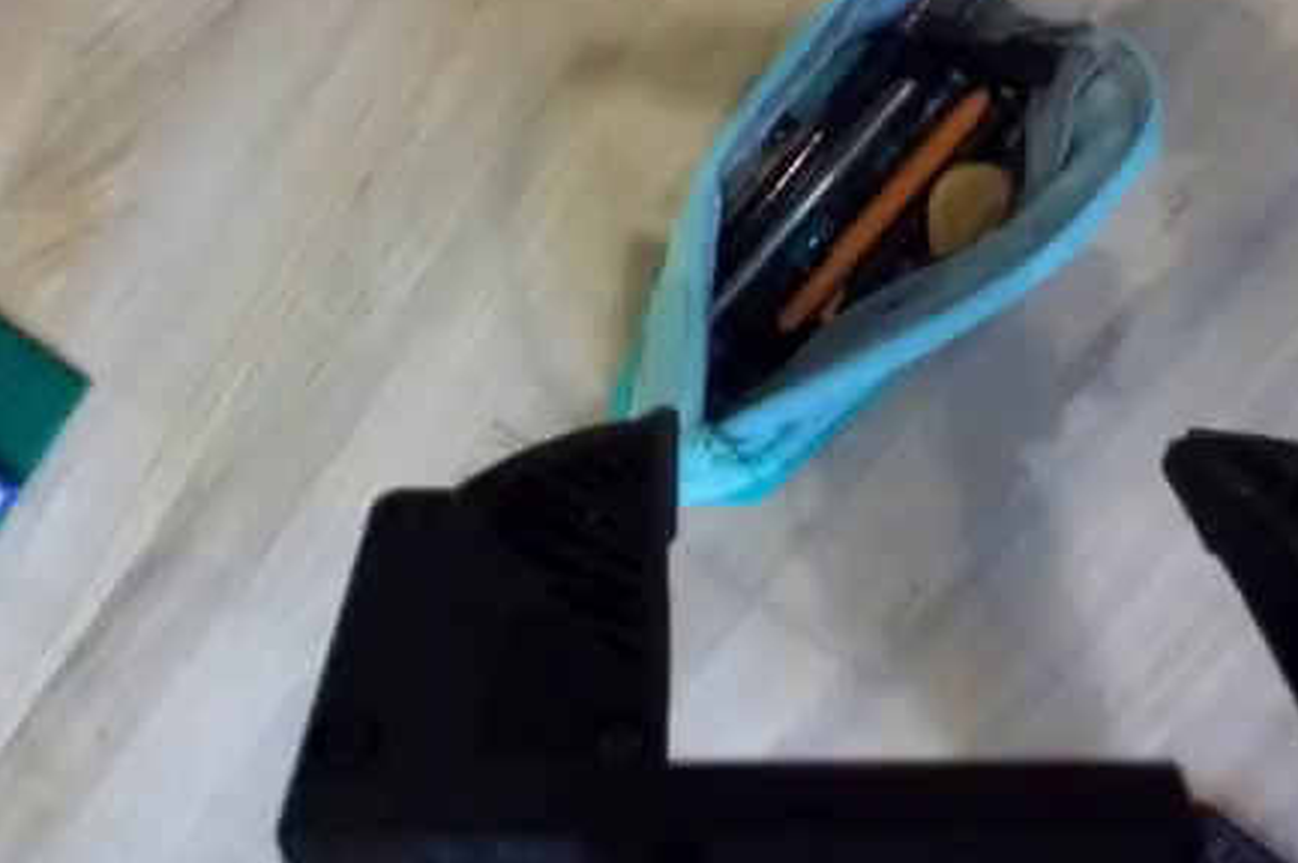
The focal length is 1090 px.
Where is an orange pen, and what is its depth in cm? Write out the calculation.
Pixel: (960, 121)
Endpoints: (782, 329), (986, 90)
Span in the image = √((986 − 782)² + (329 − 90)²) = 314 px
Physical span ≈ 11.7 cm
Depth = focal length × physical span ÷ span in the image = 1090 × 11.7 ÷ 314 = 40.6 cm
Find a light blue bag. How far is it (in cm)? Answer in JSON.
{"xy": [1092, 115], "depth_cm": 37.8}
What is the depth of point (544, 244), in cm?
45.5
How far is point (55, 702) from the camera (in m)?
0.496
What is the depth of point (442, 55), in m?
0.449
